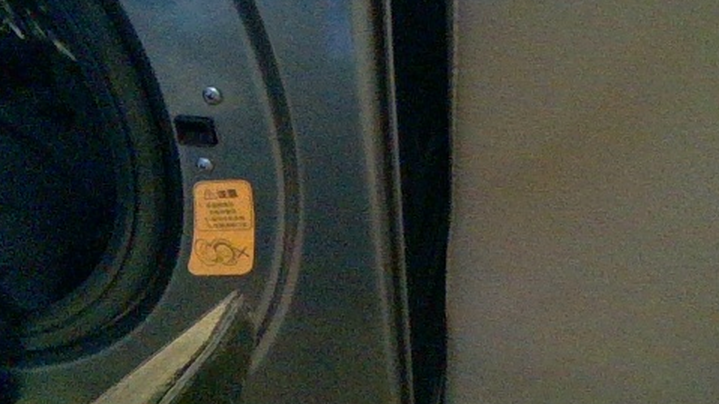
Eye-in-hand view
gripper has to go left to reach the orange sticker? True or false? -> True
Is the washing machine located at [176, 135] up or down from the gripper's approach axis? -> down
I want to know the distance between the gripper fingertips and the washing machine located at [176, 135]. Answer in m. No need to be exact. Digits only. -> 0.21
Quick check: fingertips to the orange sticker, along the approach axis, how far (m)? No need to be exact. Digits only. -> 0.16
